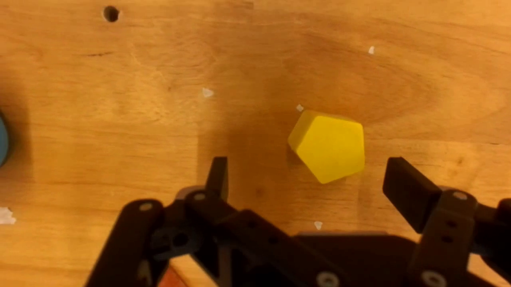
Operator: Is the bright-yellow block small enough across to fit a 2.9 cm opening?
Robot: no
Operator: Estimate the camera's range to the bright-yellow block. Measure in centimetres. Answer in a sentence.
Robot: I'd say 15.7 cm.
